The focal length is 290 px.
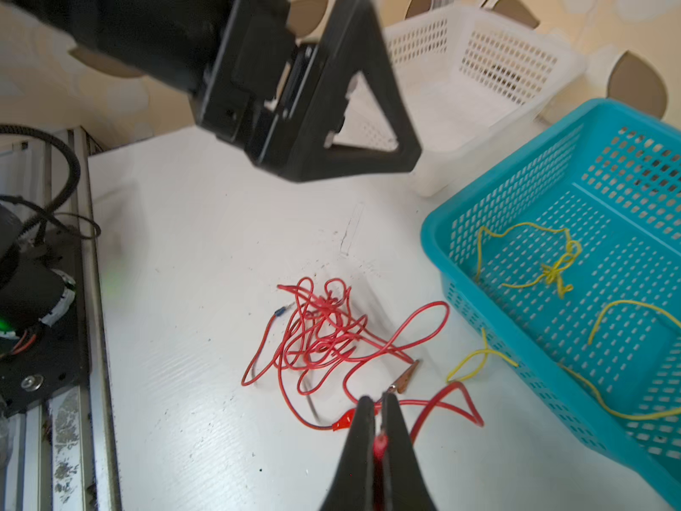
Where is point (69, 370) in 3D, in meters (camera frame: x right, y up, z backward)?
(-0.252, -0.101, -0.309)

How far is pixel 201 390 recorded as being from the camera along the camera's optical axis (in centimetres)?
30.1

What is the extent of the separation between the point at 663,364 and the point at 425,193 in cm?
30.4

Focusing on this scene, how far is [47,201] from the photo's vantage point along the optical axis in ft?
1.44

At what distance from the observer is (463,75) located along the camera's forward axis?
52.9 cm

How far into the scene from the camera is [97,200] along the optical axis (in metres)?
0.44

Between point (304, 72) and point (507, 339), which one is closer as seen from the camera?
point (304, 72)

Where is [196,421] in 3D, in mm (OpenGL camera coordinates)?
(-130, -143, -287)

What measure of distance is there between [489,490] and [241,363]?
252 millimetres

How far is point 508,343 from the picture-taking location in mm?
192

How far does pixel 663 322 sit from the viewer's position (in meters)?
0.28

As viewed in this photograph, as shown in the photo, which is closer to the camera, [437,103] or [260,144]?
[260,144]

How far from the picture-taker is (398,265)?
34.8 centimetres

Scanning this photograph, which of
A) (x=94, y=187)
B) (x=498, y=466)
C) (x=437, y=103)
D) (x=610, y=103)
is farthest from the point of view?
(x=437, y=103)

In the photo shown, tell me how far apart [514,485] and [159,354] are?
0.35 metres

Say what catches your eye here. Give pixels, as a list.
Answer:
- red cable (324, 337)

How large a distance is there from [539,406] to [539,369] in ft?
0.38

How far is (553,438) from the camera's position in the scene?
0.801 ft
